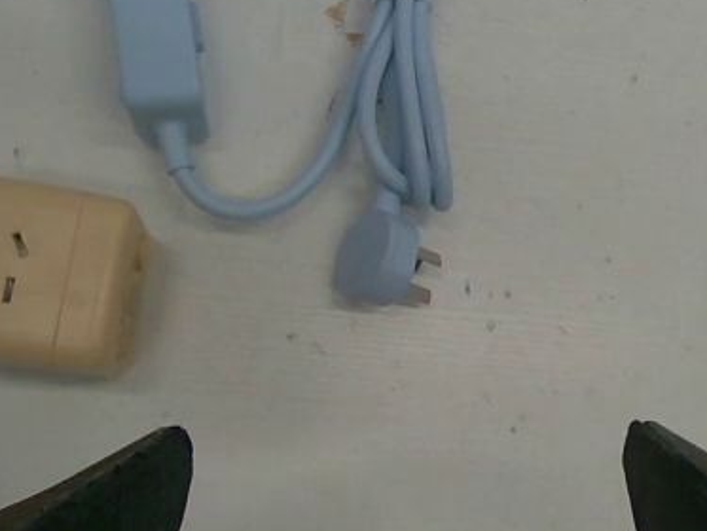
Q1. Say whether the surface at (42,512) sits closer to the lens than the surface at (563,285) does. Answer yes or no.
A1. yes

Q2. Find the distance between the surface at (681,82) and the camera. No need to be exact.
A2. 351 mm

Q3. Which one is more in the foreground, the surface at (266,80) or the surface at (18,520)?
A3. the surface at (18,520)

